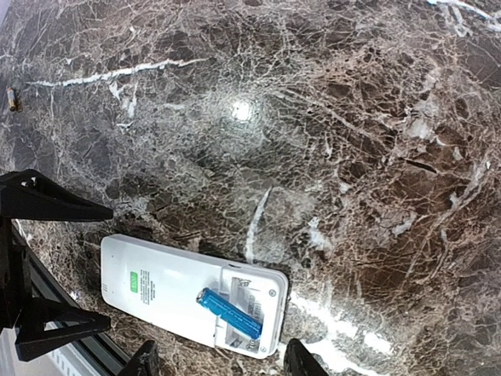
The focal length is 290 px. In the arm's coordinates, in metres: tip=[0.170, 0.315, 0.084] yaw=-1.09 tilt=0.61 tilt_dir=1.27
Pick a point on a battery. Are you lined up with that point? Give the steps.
Battery: pixel (208, 298)
Spot straight below the gripper: (273, 299)
Gap right in the picture ≈ -0.033 m
Gap up in the picture ≈ 0.000 m
Picture right, in the arm's axes = (cos(yaw), sin(yaw)) = (cos(-1.09), sin(-1.09)) = (0.462, -0.887)
Picture up, in the arm's axes = (-sin(yaw), cos(yaw)) = (0.887, 0.462)
Move = gap right · picture right + gap up · picture up = -0.033 · (0.462, -0.887) + 0.000 · (0.887, 0.462) = (-0.015, 0.029) m
Target = tip + move = (0.170, 0.315) + (-0.015, 0.029) = (0.155, 0.344) m
Length of the move = √((-0.015)² + 0.029²) = 0.033 m
Lined up (within 0.02 m)? 0.033 ≥ 0.02, so no
